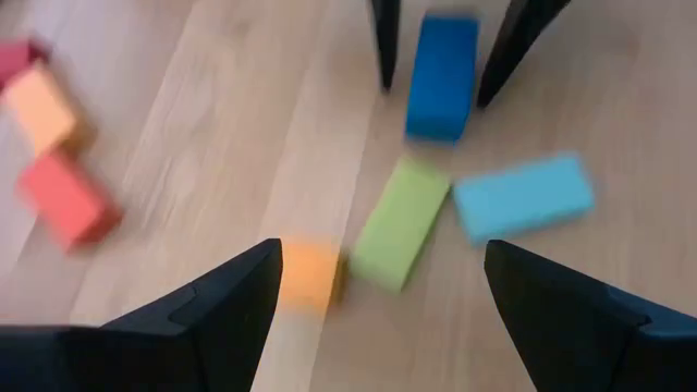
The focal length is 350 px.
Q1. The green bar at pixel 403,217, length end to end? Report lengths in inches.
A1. approx. 2.4 in

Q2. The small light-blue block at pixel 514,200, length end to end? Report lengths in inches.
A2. approx. 2.4 in

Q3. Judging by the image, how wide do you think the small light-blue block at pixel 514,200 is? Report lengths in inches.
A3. approx. 1.2 in

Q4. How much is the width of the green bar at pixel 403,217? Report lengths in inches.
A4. approx. 1.1 in

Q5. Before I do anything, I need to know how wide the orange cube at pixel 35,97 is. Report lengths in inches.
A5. approx. 1.2 in

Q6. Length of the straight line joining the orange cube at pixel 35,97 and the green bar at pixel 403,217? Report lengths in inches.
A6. approx. 9.3 in

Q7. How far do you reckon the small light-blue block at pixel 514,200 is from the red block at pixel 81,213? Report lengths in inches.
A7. approx. 8.9 in

